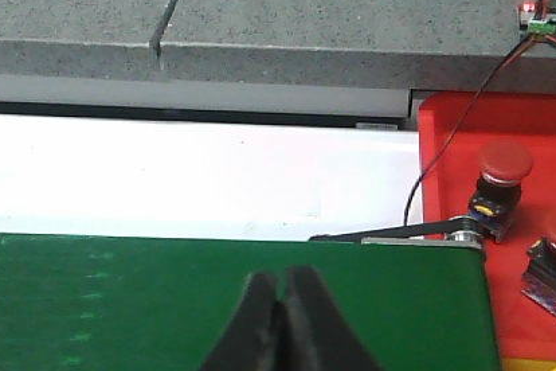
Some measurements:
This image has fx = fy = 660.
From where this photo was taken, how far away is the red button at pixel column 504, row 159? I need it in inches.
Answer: ~18.5 in
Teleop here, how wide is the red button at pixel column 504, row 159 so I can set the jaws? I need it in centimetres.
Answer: ~3.7 cm
